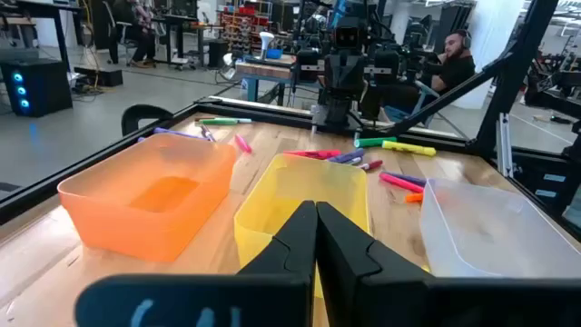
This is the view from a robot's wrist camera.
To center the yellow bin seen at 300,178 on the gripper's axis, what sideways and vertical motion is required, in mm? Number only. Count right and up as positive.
(-1, -107)
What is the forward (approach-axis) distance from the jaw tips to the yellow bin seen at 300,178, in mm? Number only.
300
